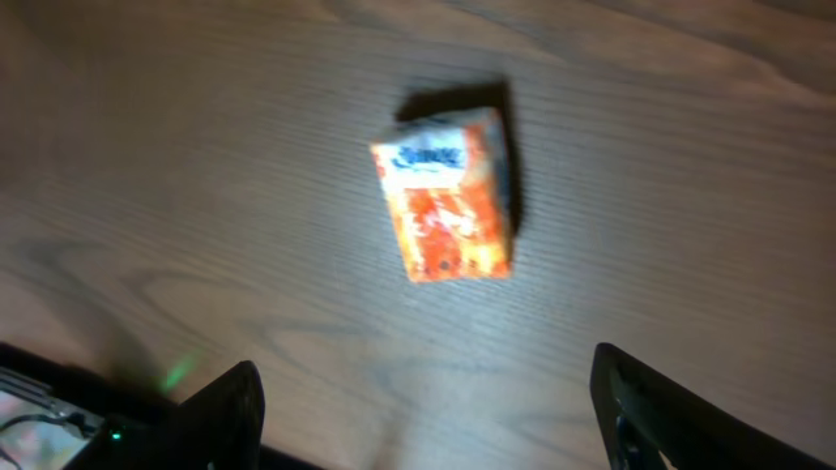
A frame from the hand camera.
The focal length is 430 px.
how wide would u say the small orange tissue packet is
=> approximately 5.2cm
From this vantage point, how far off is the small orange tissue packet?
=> approximately 17.0cm
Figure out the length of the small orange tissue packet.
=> approximately 7.5cm
